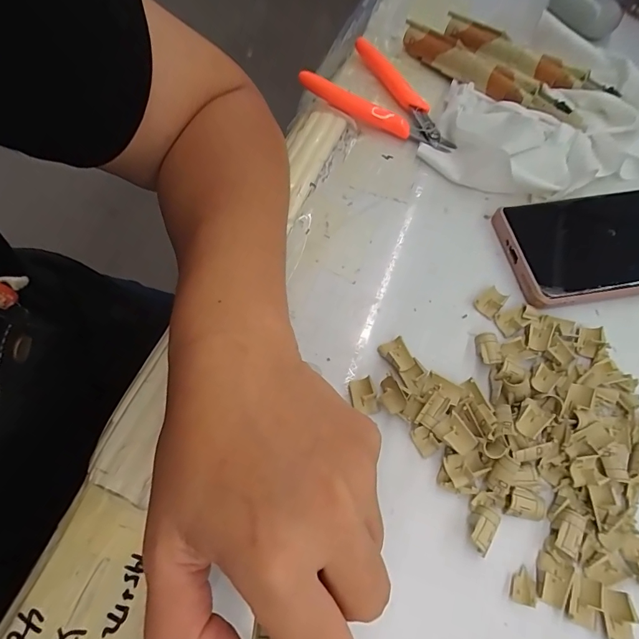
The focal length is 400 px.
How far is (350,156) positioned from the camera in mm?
297

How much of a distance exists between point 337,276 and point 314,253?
22 millimetres

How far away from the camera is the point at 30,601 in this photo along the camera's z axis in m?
0.177

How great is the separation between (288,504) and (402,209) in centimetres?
21.7

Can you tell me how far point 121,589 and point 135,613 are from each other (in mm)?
12

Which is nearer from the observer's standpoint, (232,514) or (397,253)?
(232,514)

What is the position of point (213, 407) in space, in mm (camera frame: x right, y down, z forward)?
(-35, 30, 135)

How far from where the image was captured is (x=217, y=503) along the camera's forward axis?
0.381 feet

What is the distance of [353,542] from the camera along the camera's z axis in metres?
0.119

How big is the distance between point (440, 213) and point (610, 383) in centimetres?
14.6

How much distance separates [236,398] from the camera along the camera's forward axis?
13.7cm

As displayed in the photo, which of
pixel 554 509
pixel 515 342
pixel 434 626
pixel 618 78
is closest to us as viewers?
pixel 434 626

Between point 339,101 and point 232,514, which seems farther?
point 339,101

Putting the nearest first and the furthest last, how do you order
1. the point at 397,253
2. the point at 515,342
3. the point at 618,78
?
the point at 515,342, the point at 397,253, the point at 618,78

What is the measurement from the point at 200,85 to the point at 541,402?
0.836ft

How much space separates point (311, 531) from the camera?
0.112m

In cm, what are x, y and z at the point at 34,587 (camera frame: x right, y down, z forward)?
(-12.8, 12.0, 18.0)

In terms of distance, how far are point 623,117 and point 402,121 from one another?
0.512ft

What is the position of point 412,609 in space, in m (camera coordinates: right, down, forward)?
(0.041, 0.127, 0.176)

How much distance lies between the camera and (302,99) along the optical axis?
332 mm

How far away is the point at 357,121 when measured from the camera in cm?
30.3

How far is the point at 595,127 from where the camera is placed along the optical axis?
294 mm

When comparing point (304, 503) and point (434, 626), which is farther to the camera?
point (434, 626)
